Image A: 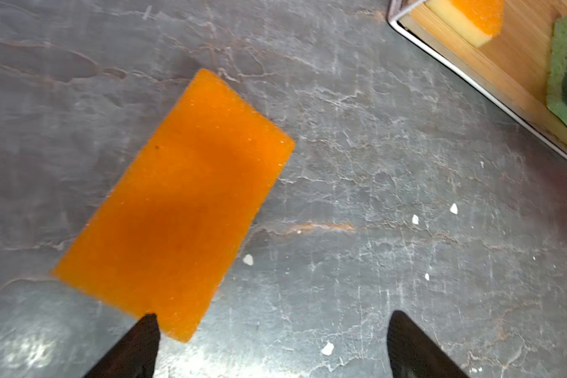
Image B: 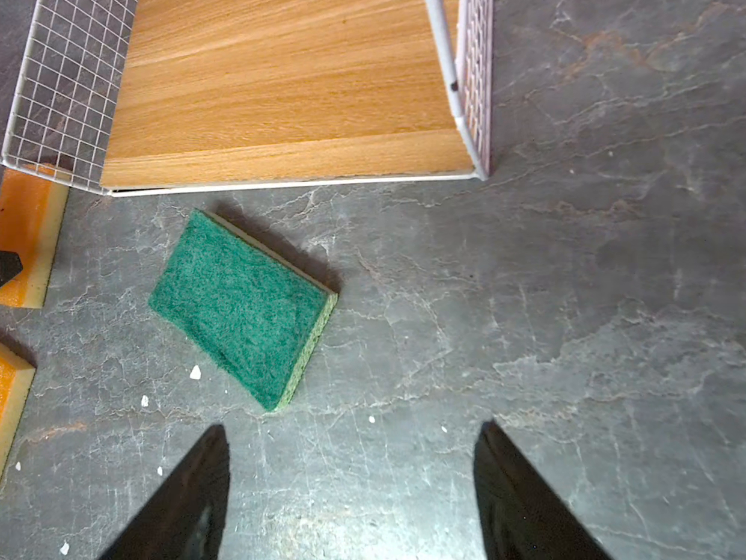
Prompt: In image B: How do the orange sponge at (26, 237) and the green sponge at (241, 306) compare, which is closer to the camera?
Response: green sponge

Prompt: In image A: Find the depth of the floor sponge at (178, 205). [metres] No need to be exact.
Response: 0.14

